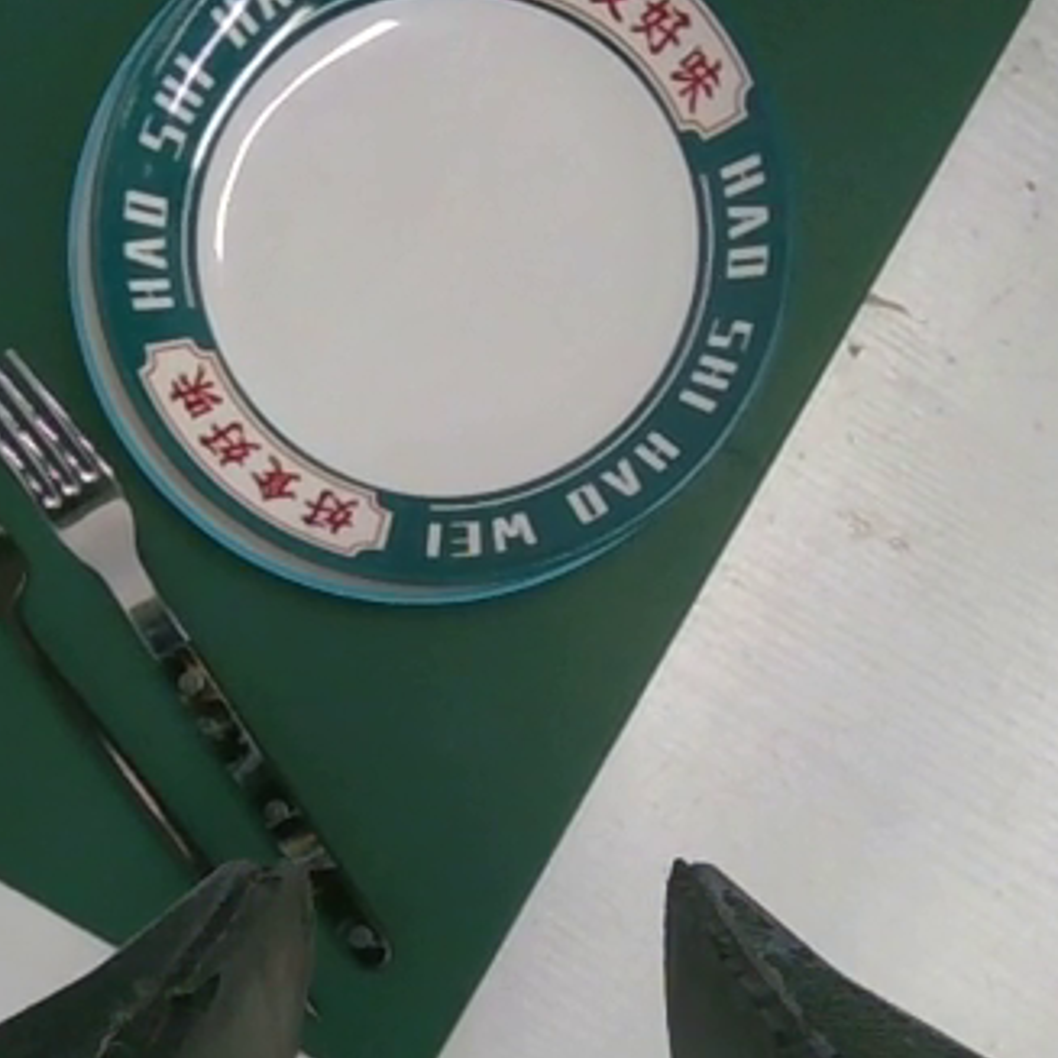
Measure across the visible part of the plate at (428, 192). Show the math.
Actual size ≈ 20.6 cm
Edge pixels: (76, 265), (787, 265)
Size in the image = 787 - 76 = 711 px
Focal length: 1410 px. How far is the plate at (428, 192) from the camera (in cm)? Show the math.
Distance = focal length · actual size / size in the image = 1410 · 20.6 / 711 = 40.9 cm
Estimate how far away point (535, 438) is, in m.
0.414
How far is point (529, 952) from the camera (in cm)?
43.0
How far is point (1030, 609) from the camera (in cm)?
42.4
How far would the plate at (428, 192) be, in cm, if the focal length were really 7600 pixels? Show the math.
Distance = focal length · actual size / size in the image = 7600 · 20.6 / 711 = 220.2 cm
